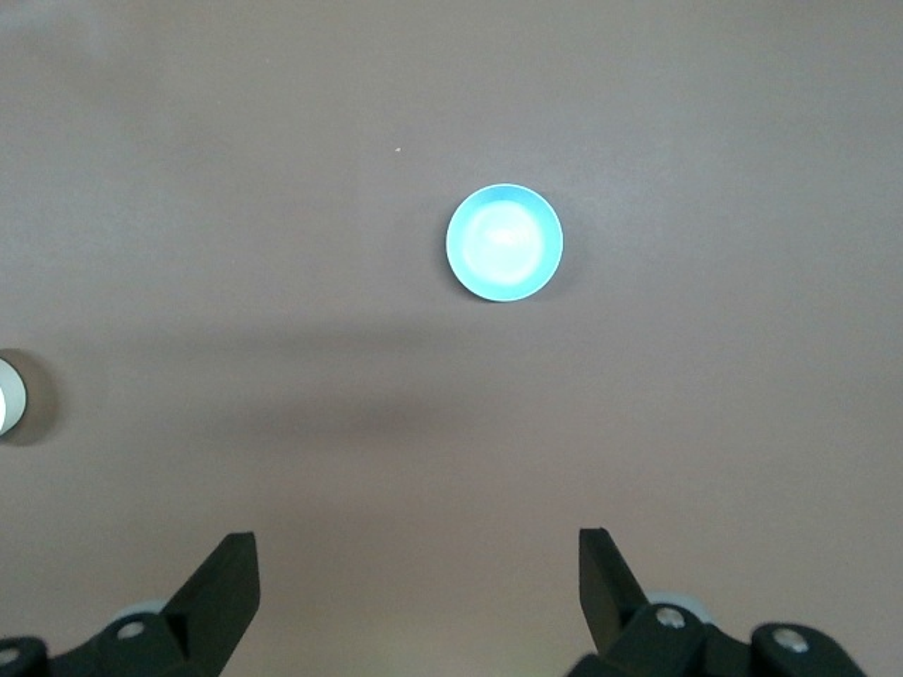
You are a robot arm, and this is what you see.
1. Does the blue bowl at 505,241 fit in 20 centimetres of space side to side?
Yep
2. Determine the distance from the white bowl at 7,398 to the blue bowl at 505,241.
59 centimetres
